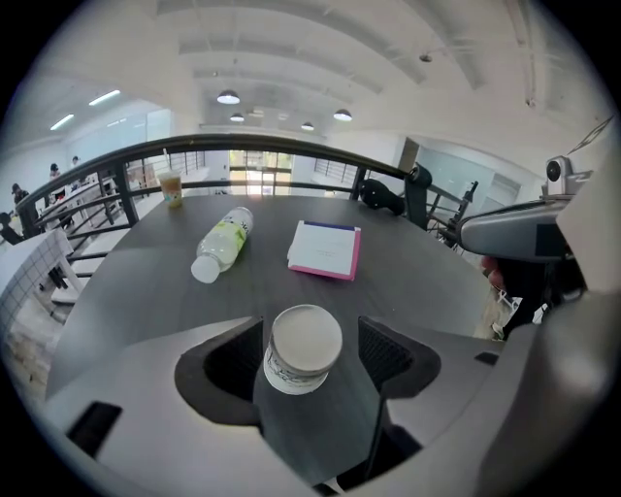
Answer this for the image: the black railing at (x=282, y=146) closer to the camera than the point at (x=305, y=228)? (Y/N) N
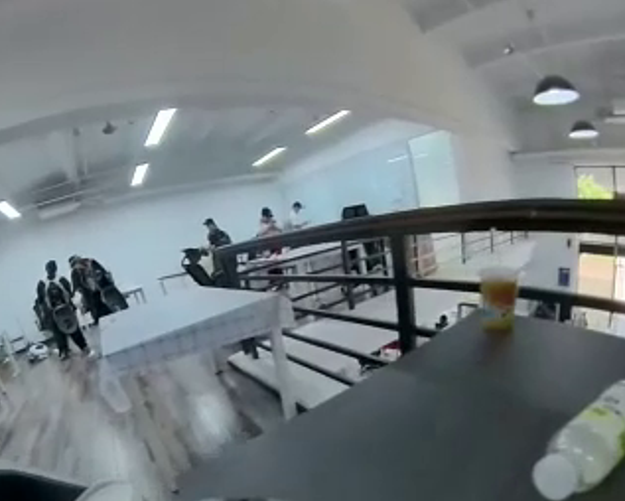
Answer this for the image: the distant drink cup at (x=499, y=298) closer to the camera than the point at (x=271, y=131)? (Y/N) Y
